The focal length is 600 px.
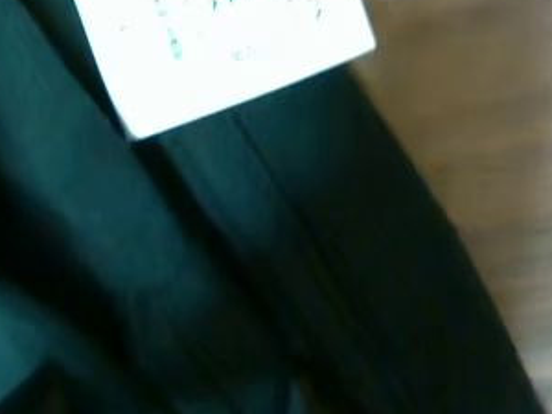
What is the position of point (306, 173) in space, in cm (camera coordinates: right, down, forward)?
(0.4, -0.5, 8.8)

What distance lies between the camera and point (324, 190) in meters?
0.088

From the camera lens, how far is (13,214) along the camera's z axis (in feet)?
0.299

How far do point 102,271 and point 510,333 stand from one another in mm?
63

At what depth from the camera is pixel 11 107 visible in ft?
0.281

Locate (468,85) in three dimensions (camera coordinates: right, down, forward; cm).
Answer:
(2.5, -1.6, 8.5)

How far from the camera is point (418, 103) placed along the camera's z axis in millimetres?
86

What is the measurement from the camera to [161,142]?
8.6cm

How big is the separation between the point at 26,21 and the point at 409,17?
5.4 cm

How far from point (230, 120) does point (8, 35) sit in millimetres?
36

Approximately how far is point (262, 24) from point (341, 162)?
22 millimetres

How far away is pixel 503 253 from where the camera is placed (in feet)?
0.301

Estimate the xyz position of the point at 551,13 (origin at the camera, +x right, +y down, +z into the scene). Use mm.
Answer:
(34, -25, 81)

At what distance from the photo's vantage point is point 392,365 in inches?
3.73

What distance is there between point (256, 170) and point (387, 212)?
2.0 cm

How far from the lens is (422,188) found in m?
0.089

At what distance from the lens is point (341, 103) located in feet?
0.280
